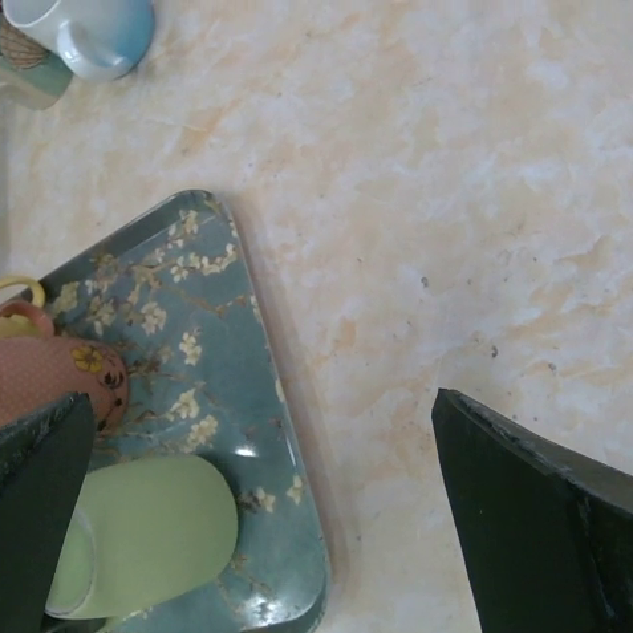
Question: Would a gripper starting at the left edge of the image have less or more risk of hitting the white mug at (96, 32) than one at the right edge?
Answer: more

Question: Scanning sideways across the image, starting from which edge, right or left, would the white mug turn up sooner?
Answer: left

